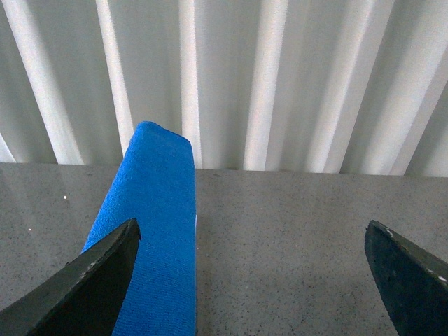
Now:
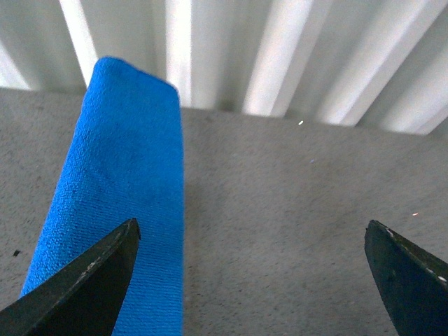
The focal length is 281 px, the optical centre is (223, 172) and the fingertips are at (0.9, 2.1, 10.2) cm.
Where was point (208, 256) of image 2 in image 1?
[219, 263]
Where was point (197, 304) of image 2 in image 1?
[210, 297]
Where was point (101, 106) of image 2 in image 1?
[138, 147]
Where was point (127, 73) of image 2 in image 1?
[156, 129]
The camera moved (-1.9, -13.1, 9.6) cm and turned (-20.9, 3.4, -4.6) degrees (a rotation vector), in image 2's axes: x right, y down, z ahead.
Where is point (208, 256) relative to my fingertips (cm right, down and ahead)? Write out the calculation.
Match in image 1: (219, 263)
Lens distortion: small
With the camera's turn undone = (219, 263) rotated by (20.9, -3.4, 4.6) degrees = (200, 156)
Disparity in y = 156 − 256 = -100 px
Pixels from centre = 156 − 172 = -16 px
Depth = (focal length × move down − pixels from centre × move ahead) ÷ disparity = (281 × (-13.1) − (-16) × 9.6) ÷ (-100) = (-3681.1 − (-153.6)) ÷ (-100) = -3527.5 ÷ (-100) = 35.3 cm
Right of the camera = (x − centre x) × depth ÷ focal length = (208 − 223) × 35.3 ÷ 281 = -1.9 cm
Down from the camera = (y − centre y) × depth ÷ focal length = (256 − 172) × 35.3 ÷ 281 = 10.6 cm
Offset = (right, down, depth) − fingertips = (-1.9, 10.6, 35.3) − (0.9, 2.1, 10.2) = (-2.8, 8.5, 25.1) cm
Between the fingers? no
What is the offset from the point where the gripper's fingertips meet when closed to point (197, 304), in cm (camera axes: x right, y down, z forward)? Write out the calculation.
Match in image 1: (210, 297)
Lens distortion: small
With the camera's turn undone = (210, 297) rotated by (20.9, -3.4, 4.6) degrees = (190, 186)
Disparity in y = 186 − 304 = -118 px
Pixels from centre = 186 − 172 = 14 px
Depth = (focal length × move down − pixels from centre × move ahead) ÷ disparity = (281 × (-13.1) − 14 × 9.6) ÷ (-118) = (-3681.1 − 134.4) ÷ (-118) = -3815.5 ÷ (-118) = 32.3 cm
Right of the camera ≈ -3.0 cm
Down from the camera ≈ 15.4 cm
Offset = (right, down, depth) − fingertips = (-3.0, 15.4, 32.3) − (0.9, 2.1, 10.2) = (-3.9, 13.3, 22.1) cm
Between the fingers? no
